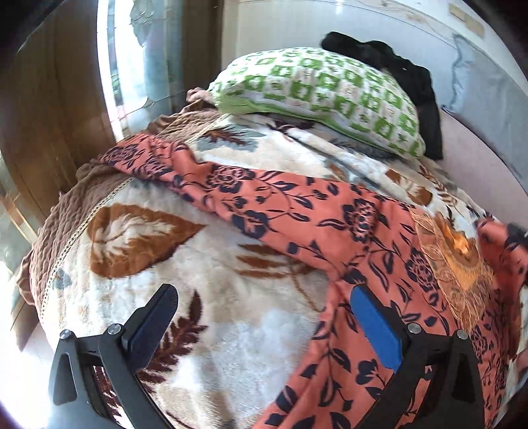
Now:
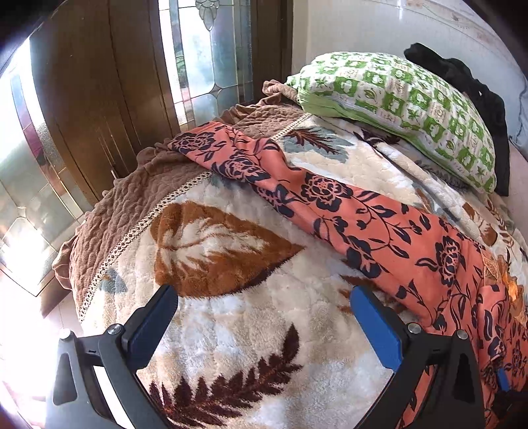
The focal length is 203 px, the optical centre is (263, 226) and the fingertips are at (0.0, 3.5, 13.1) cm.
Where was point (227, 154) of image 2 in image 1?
[144, 160]
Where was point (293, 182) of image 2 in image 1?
[199, 174]
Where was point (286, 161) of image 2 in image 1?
[196, 158]
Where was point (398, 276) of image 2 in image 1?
[297, 237]
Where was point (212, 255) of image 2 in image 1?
[130, 241]
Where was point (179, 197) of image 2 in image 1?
[108, 202]
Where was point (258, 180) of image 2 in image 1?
[161, 175]
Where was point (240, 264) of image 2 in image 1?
[152, 245]
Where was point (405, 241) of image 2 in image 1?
[307, 207]
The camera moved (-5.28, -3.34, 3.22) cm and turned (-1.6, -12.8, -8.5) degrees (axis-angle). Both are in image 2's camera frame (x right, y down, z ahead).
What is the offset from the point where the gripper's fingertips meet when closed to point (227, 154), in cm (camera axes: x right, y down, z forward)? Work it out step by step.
Match in image 1: (144, 160)
Lens distortion: too large to triangulate
Depth ≈ 24.0 cm
Right of the camera ≈ -4.5 cm
Down from the camera ≈ -9.0 cm
From the fingertips = (right, down, depth) - fingertips = (-4.5, -9.0, 24.0) - (0.0, 3.5, 13.1) = (-4.5, -12.5, 10.9) cm
Between the fingers? no
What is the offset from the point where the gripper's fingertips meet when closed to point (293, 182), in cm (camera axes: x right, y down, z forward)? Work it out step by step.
Match in image 1: (199, 174)
Lens distortion: too large to triangulate
Depth ≈ 23.7 cm
Right of the camera ≈ 3.7 cm
Down from the camera ≈ -5.3 cm
From the fingertips = (right, down, depth) - fingertips = (3.7, -5.3, 23.7) - (0.0, 3.5, 13.1) = (3.7, -8.8, 10.6) cm
Between the fingers? no
